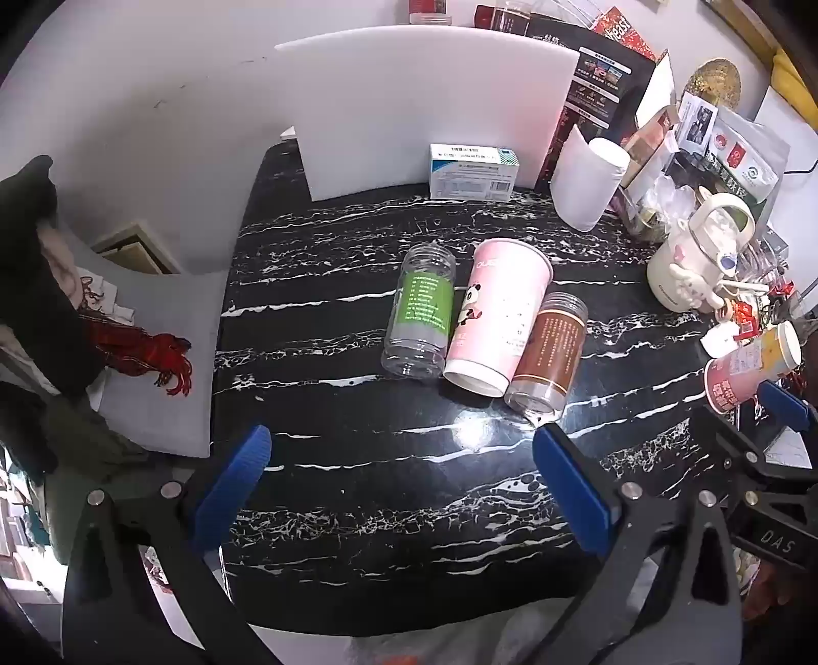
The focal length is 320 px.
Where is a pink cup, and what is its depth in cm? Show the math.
Position in the image: (509, 278)
Endpoints: (463, 303), (530, 329)
Size in pixels = sqrt((530 - 463)**2 + (329 - 303)**2) = 72 px
Real size ~ 6.7 cm
Distance = focal length * real size / size in pixels = 320 * 6.7 / 72 = 29.8 cm
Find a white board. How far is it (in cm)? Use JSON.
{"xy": [367, 100], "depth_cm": 30.9}
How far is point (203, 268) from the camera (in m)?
0.833
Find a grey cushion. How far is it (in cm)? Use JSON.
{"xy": [183, 306], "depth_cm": 69.5}
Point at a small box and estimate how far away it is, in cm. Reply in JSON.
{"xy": [464, 172], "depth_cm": 38.4}
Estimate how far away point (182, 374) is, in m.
0.612
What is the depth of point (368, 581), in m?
0.227
